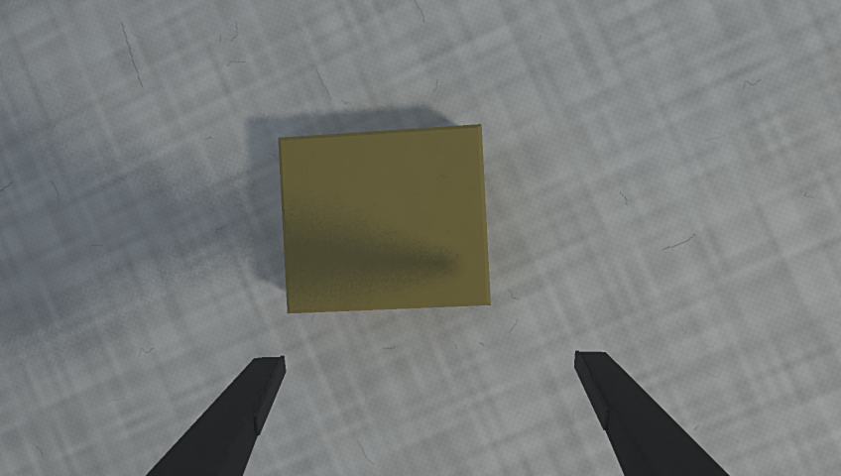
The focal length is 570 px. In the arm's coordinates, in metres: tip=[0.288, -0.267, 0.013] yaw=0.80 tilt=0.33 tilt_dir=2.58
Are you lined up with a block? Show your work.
Block: at (385, 219)
Going straight down, the gripper lands at: (444, 310)
Error right in the image ≈ -0.016 m
Error up in the image ≈ 0.033 m
Image right, in the arm's axes = (cos(yaw), sin(yaw)) = (cos(0.80), sin(0.80)) = (0.697, 0.717)
Image up, in the arm's axes = (-sin(yaw), cos(yaw)) = (-0.717, 0.697)
Move = error right × image right + error up × image up = -0.016 × (0.697, 0.717) + 0.033 × (-0.717, 0.697) = (-0.035, 0.012) m
New position = tip + move = (0.288, -0.267) + (-0.035, 0.012) = (0.253, -0.255) m
Distance to move = √((-0.035)² + 0.012²) = 0.037 m
Lined up (within 0.02 m)? 0.037 ≥ 0.02, so no
